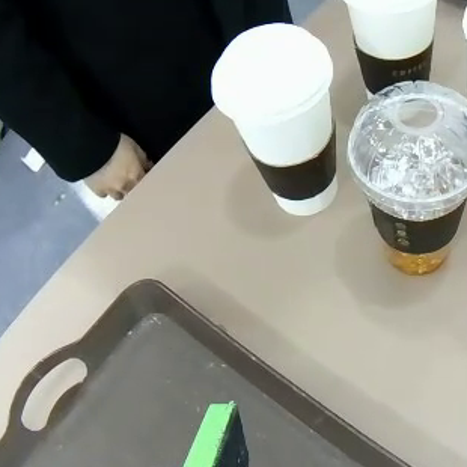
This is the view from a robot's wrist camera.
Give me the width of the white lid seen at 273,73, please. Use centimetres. 9.1 centimetres.
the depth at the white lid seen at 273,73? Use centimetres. 37.5 centimetres.
